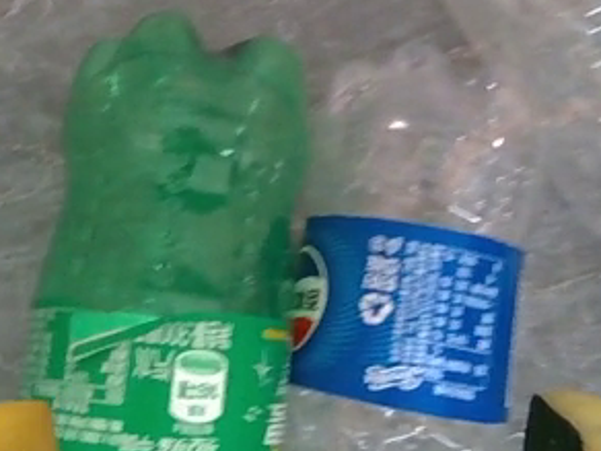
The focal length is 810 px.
To shove the green bottle near (167, 322) toward the middle of the image, which side of it do you press on, right or left?
Answer:
Left.
If you scanned the image starting at its right edge, which would you reach last, the blue label near (410, 322) or the green bottle near (167, 322)?
Answer:
The green bottle.
